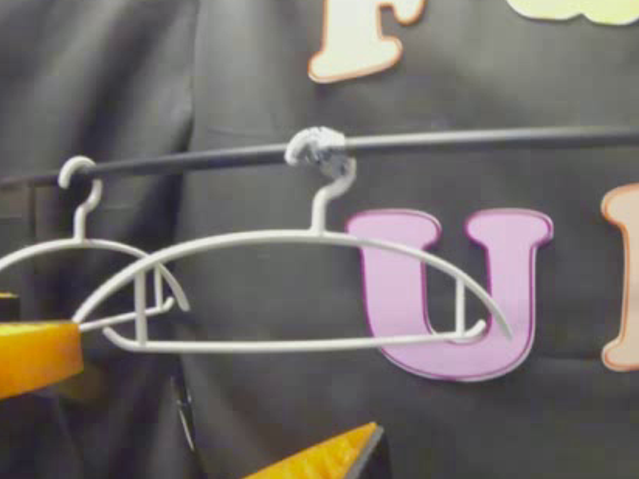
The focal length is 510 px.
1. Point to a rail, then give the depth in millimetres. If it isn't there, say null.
x=583, y=137, 332 mm
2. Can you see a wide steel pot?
no
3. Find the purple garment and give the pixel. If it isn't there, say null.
null
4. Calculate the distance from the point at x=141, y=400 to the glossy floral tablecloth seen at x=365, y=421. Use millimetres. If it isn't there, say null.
null
